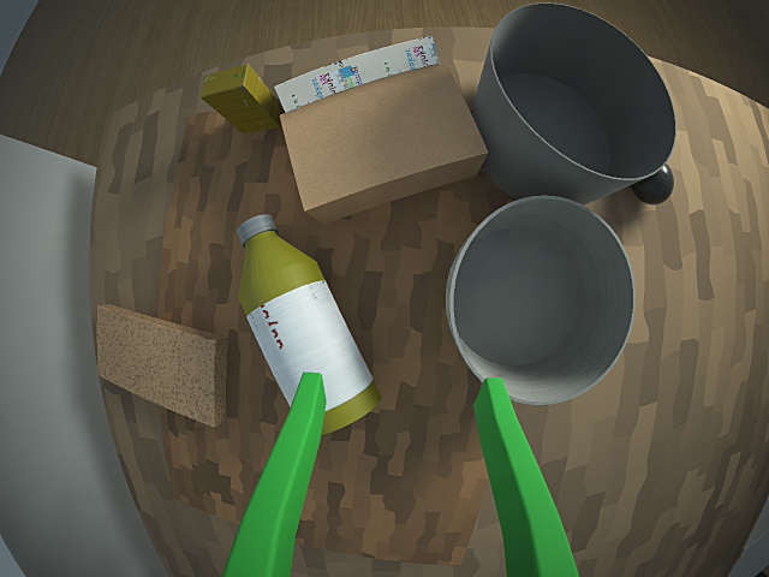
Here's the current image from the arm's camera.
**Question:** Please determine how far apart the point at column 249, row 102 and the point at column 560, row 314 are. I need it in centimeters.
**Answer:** 30.6

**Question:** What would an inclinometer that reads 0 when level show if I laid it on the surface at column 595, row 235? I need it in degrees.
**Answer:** 88

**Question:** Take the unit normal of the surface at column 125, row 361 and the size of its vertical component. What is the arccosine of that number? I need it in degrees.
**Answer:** 0

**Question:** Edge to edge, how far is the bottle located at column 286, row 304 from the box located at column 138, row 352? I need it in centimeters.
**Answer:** 5.0

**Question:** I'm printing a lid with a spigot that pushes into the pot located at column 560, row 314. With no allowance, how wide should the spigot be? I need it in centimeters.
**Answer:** 12.2

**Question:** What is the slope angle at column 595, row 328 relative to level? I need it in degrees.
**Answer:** 86

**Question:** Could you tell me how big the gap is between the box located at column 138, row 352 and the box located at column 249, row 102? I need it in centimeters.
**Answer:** 19.2

